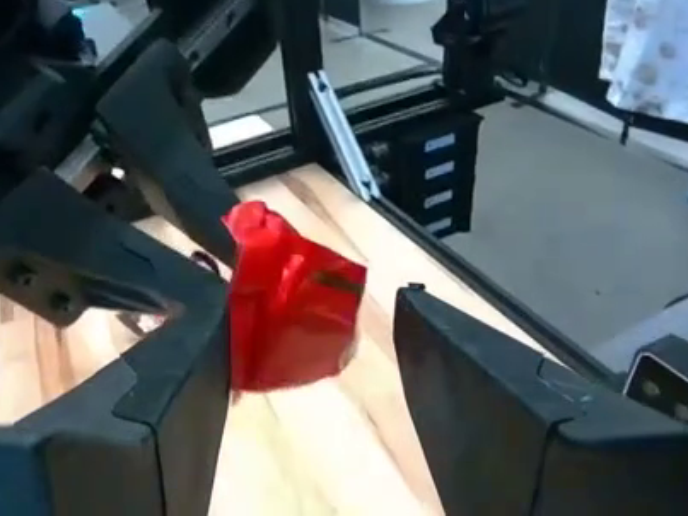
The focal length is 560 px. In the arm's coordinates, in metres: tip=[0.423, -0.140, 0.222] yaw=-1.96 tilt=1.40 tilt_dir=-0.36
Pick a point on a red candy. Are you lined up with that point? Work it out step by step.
Red candy: pixel (299, 284)
Spot straight below the gripper: (315, 310)
Error right in the picture: about -0.002 m
Error up in the picture: about -0.001 m
Picture right, in the arm's axes = (cos(yaw), sin(yaw)) = (cos(-1.96), sin(-1.96)) = (-0.379, -0.925)
Picture up, in the arm's axes = (-sin(yaw), cos(yaw)) = (0.925, -0.379)
Move = error right * picture right + error up * picture up = -0.002 * (-0.379, -0.925) + (-0.001) * (0.925, -0.379) = (0.000, 0.002) m
Target = tip + move = (0.423, -0.140) + (0.000, 0.002) = (0.423, -0.138) m
Length of the move = sqrt(0.000^2 + 0.002^2) = 0.002 m
Lined up (within 0.02 m)? 0.002 < 0.02, so yes
